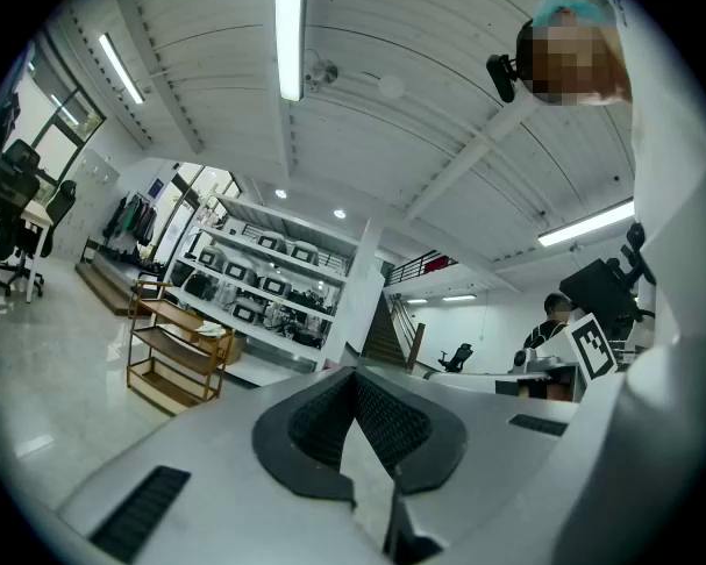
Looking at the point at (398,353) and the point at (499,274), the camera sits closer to the point at (499,274).
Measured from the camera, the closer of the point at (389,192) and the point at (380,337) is the point at (389,192).
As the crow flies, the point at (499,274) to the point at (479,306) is 1.61 m.
